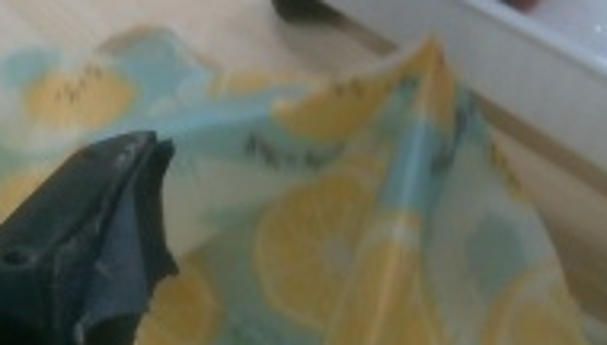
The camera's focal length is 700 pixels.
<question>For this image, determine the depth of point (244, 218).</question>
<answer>Its depth is about 0.189 metres.</answer>
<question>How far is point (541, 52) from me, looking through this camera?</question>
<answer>That's 0.178 metres.</answer>
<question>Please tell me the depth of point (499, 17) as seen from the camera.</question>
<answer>Somewhere near 0.181 metres.</answer>
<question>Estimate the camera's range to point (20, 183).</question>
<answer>0.175 metres.</answer>
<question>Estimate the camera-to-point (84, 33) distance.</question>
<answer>Looks like 0.288 metres.</answer>
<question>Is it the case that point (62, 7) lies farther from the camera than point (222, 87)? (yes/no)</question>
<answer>yes</answer>
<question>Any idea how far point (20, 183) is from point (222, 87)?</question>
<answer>Roughly 0.055 metres.</answer>
